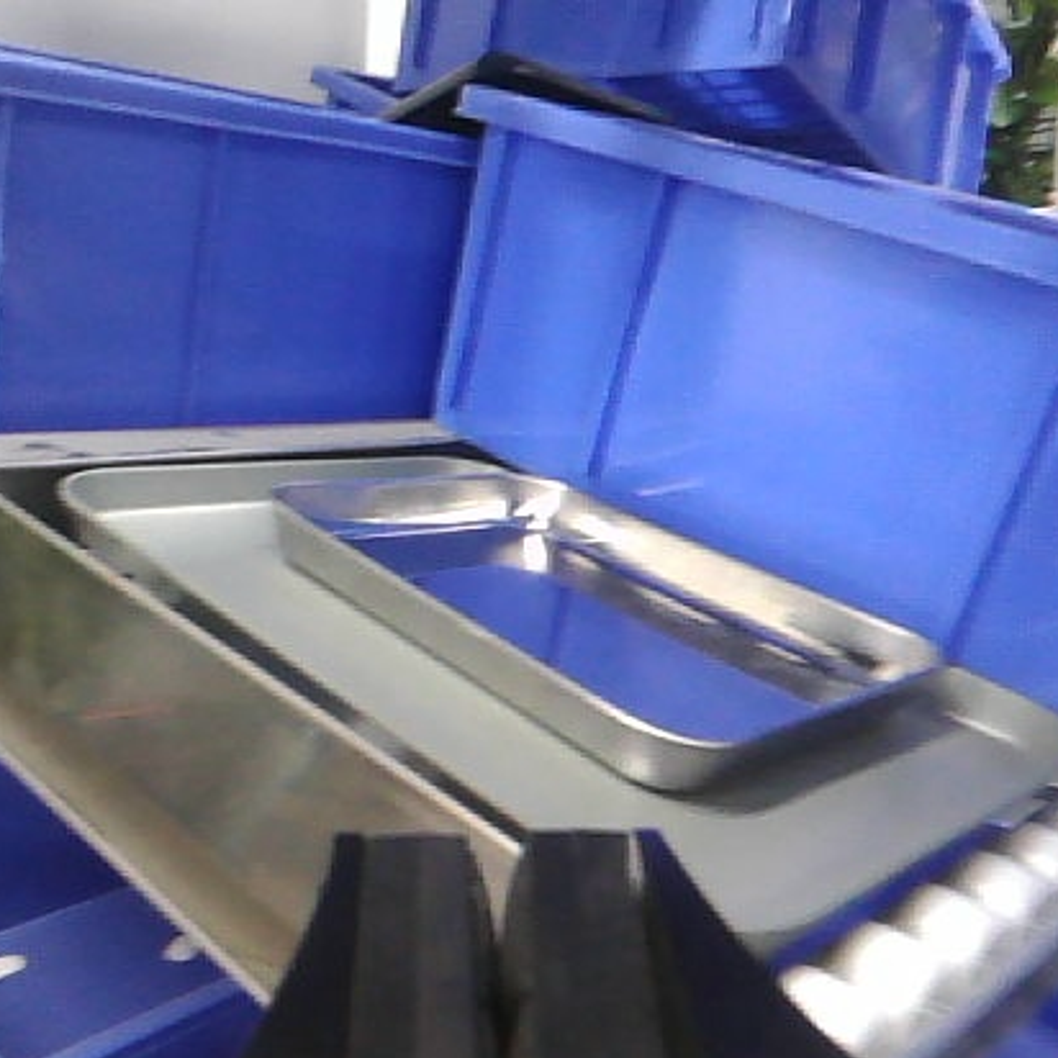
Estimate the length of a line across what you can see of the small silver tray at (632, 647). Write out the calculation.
Real size ≈ 23.9 cm
Opposite edges: (276, 496), (832, 732)
Size in pixels = √((832 - 276)² + (732 - 496)²) = 604 px
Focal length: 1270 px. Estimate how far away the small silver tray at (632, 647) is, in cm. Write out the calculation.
Depth = focal length · real size / size in pixels = 1270 · 23.9 / 604 = 50.3 cm
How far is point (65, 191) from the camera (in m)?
0.544
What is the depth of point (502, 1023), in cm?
9.3
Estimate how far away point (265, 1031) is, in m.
0.091
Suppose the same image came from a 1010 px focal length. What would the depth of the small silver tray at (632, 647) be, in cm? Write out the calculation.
Depth = focal length · real size / size in pixels = 1010 · 23.9 / 604 = 40.0 cm
